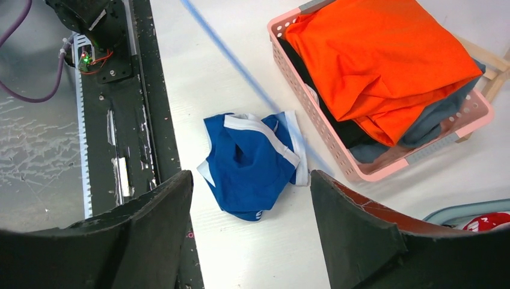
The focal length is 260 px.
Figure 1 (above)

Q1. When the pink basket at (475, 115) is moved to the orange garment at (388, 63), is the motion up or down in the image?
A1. Up

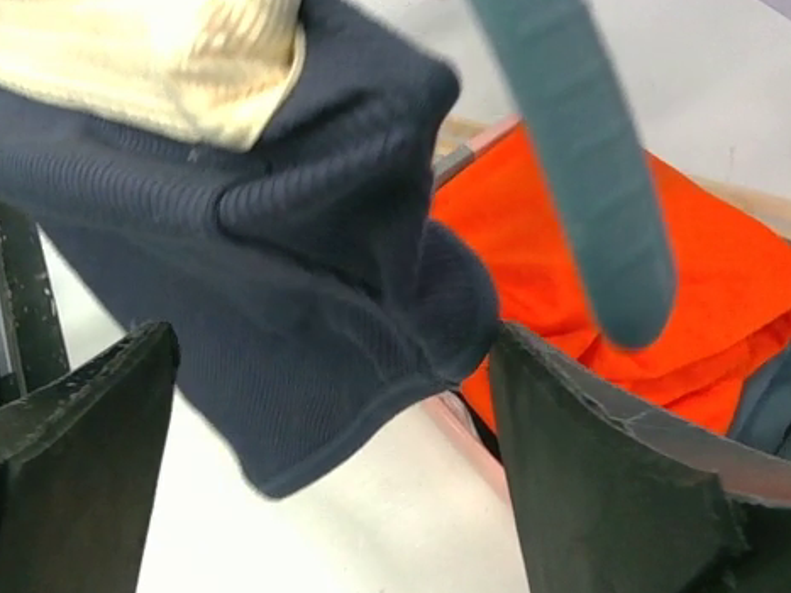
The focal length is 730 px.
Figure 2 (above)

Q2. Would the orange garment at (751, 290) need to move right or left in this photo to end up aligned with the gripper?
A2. Left

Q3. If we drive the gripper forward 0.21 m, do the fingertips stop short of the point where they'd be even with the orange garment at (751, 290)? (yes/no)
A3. No

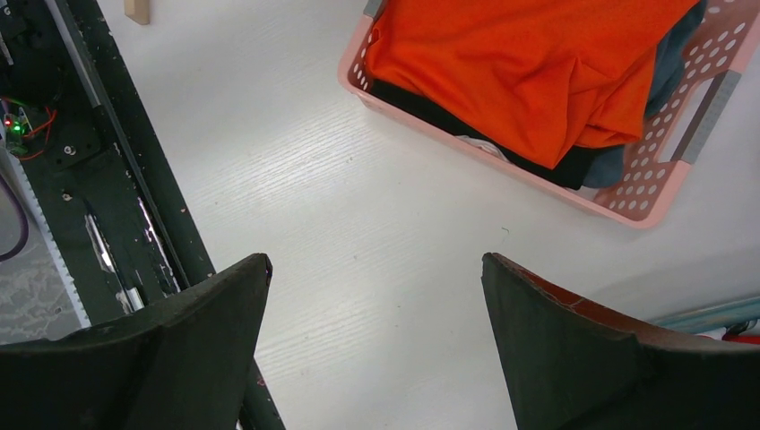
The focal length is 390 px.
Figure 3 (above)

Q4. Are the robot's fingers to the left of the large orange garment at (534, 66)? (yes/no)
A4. Yes

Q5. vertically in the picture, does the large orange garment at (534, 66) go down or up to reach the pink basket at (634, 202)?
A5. Down

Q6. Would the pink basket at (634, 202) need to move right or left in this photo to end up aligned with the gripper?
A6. Left

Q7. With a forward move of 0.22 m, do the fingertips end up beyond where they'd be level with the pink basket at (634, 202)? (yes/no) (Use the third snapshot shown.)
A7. Yes

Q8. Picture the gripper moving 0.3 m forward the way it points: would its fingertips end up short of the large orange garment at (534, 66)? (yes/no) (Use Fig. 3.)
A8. No

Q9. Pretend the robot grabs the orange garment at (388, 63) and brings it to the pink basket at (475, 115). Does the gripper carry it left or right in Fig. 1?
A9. Right

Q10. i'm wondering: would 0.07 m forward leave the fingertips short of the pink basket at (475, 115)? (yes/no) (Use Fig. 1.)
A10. Yes

